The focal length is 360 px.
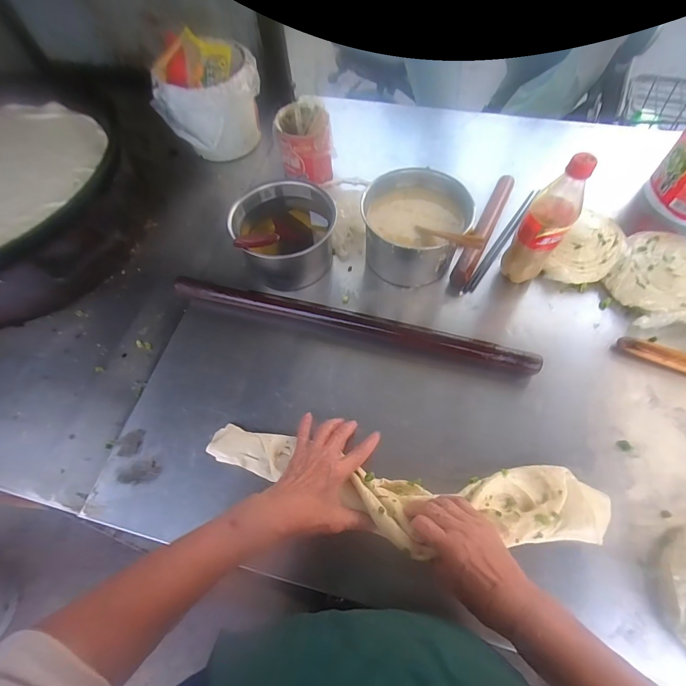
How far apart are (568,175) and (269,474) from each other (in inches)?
21.72

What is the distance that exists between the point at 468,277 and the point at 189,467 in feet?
1.725

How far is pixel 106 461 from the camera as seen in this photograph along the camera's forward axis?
20.28 inches

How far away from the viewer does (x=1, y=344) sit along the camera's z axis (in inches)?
23.70

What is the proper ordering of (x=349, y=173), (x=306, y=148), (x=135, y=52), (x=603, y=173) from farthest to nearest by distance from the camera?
(x=603, y=173)
(x=135, y=52)
(x=349, y=173)
(x=306, y=148)

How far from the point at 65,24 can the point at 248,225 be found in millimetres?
787

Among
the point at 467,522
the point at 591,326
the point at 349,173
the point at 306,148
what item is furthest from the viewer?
the point at 349,173

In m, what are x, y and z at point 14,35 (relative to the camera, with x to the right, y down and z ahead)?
(-0.810, -0.758, 0.886)

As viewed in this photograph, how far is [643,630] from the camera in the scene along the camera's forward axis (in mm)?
408

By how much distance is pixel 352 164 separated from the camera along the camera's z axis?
0.778 metres

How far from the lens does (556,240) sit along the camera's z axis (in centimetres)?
53.4

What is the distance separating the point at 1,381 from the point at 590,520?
2.807ft

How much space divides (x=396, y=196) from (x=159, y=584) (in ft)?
1.919

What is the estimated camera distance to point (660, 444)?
50.0 cm

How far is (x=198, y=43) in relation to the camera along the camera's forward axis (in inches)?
24.96

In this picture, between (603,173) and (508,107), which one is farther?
(508,107)

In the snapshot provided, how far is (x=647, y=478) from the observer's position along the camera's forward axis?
1.580 ft

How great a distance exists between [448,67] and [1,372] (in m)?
1.514

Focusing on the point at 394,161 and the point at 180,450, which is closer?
the point at 180,450

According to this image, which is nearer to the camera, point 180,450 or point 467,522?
point 467,522

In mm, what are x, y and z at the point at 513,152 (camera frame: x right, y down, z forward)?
(622, -695, 1315)

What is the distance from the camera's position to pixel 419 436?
539 millimetres

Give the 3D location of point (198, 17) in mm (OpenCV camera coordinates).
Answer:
(-309, -694, 768)
